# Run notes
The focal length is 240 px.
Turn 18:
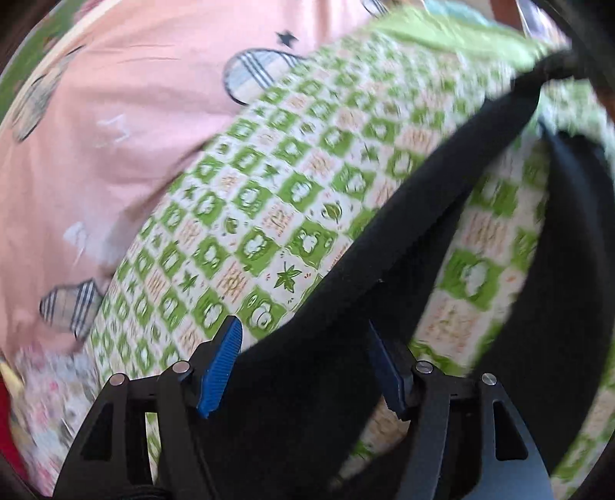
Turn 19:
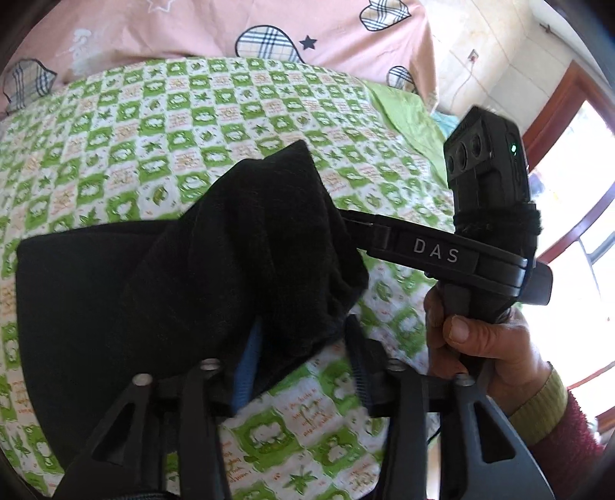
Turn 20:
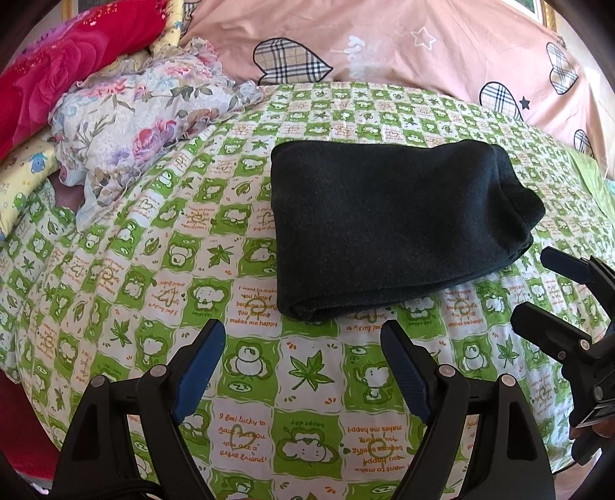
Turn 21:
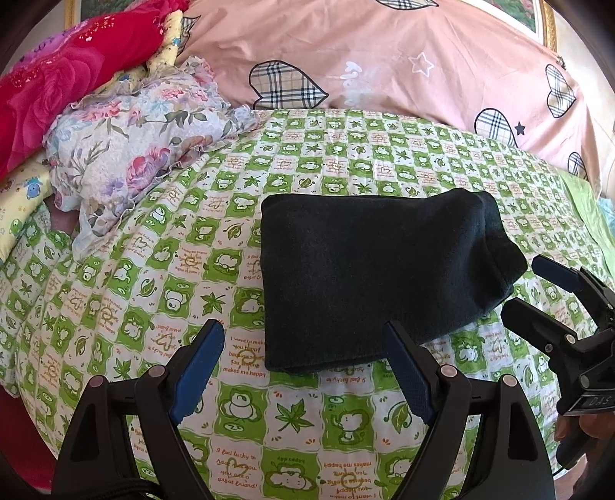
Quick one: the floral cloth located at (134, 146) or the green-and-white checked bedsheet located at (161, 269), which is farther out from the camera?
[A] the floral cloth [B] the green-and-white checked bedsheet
A
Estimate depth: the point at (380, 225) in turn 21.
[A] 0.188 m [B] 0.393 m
A
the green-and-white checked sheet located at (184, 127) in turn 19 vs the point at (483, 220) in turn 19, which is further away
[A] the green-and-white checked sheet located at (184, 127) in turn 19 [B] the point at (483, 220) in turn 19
A
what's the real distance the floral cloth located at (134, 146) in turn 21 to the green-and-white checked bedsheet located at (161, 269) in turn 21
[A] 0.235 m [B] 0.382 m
A
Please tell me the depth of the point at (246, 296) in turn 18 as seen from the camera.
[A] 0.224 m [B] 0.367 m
A
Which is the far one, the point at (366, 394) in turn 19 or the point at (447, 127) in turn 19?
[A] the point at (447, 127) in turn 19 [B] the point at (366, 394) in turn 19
A
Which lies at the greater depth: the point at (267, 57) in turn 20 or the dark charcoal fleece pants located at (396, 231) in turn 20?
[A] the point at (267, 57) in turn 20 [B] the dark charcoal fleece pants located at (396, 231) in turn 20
A
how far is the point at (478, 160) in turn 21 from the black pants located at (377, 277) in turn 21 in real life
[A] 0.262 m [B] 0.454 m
B
